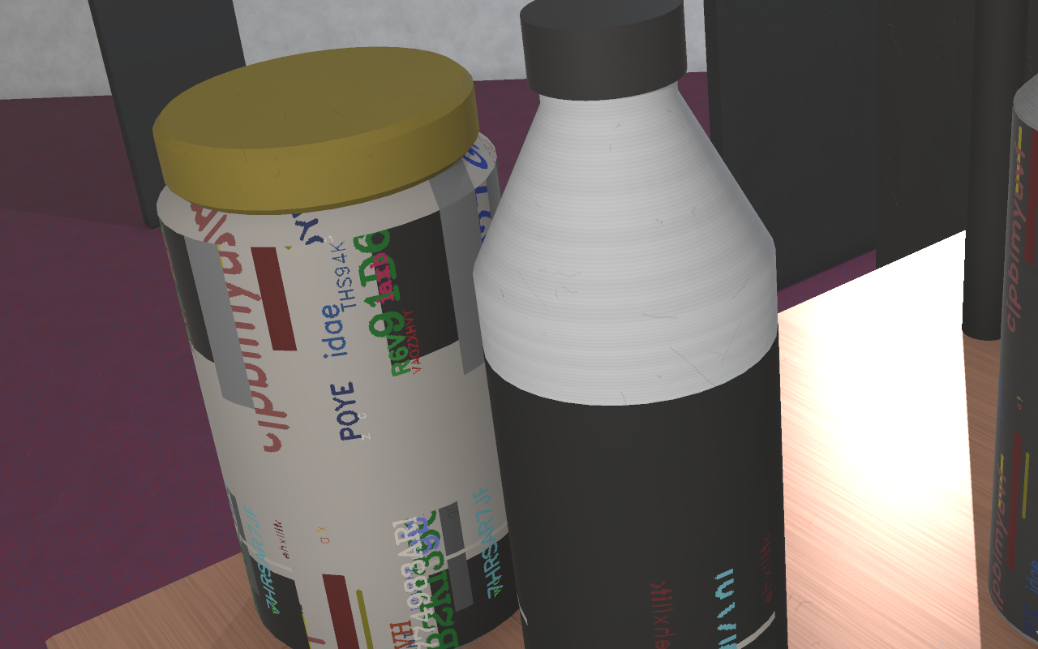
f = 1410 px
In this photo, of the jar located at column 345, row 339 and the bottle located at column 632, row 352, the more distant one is the jar.
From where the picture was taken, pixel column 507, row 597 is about 0.355 m away.
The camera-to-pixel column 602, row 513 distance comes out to 0.275 m.
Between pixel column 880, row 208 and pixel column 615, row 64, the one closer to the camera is pixel column 615, row 64.
